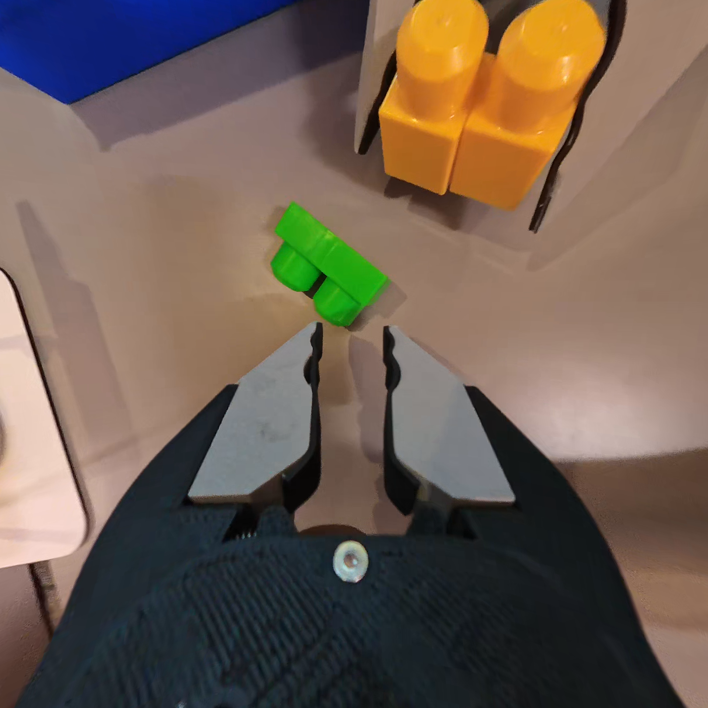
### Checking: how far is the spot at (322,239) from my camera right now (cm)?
about 15.3 cm

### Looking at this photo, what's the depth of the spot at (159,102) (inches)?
about 7.5 in

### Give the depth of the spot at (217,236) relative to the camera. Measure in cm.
about 19.3 cm

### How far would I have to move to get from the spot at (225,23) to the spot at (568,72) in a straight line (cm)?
about 20.1 cm

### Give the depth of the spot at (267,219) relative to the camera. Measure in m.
about 0.188 m

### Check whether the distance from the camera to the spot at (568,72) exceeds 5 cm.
yes

